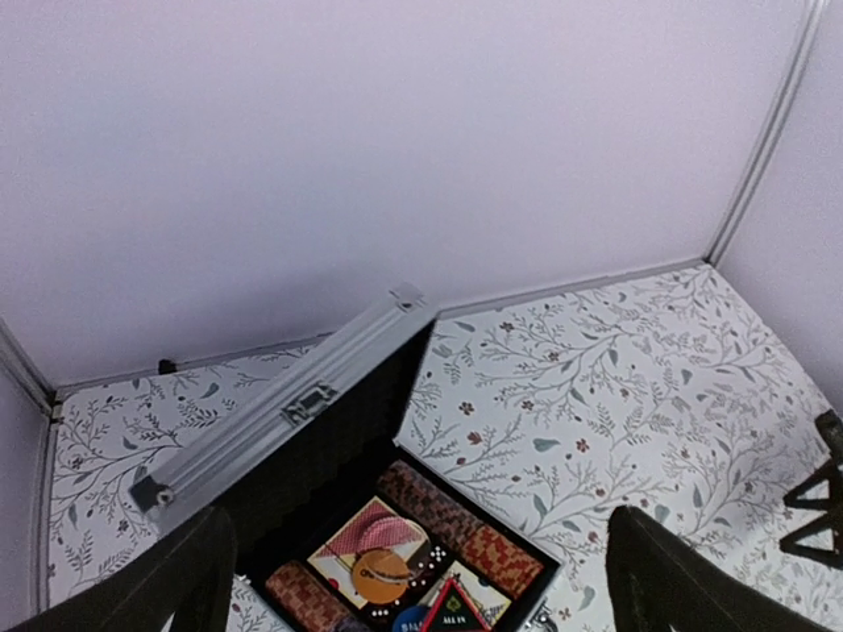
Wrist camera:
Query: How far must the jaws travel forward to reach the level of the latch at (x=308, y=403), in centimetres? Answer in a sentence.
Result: For the fingertips to be even with the latch at (x=308, y=403), the arm must advance 11.7 cm.
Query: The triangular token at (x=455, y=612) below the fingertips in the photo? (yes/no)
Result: Yes.
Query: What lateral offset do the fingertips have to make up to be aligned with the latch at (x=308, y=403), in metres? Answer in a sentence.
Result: To line the gripper up with the latch at (x=308, y=403), it needs to move 0.057 m left.
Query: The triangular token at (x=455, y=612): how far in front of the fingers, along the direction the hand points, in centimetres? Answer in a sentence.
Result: The approach depth from the fingertips to the triangular token at (x=455, y=612) is about 11.6 cm.
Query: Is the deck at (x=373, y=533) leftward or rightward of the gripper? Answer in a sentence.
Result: The deck at (x=373, y=533) is positioned to the gripper's left.
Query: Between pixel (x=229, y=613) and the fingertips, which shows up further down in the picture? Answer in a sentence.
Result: In the picture, pixel (x=229, y=613) appears further down.
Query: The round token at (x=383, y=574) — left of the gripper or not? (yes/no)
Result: yes
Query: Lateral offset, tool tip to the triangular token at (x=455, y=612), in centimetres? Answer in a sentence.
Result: The side offset from the fingertips to the triangular token at (x=455, y=612) works out to 3.0 cm right.
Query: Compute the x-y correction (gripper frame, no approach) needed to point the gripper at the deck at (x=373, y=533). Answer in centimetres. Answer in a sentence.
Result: To center the deck at (x=373, y=533) on the tool axis, the gripper moves 4.1 cm left and 25.1 cm down.
